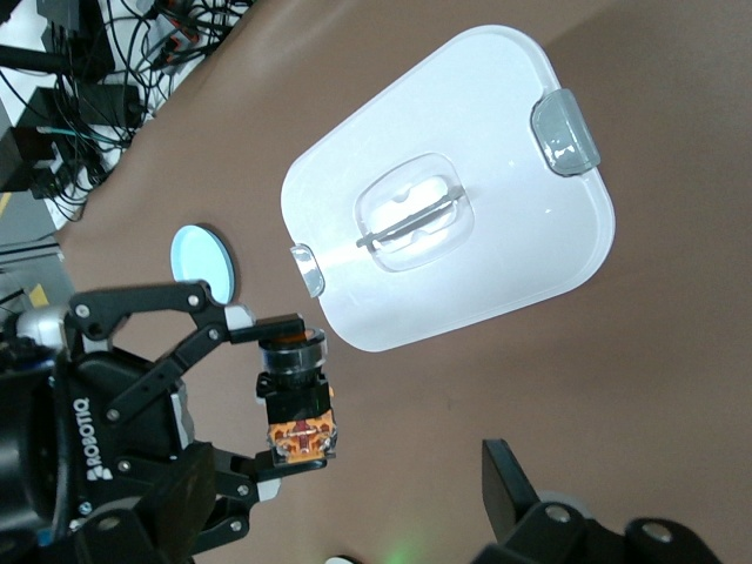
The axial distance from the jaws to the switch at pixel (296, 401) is 0.073 meters.
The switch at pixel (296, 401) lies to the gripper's left.
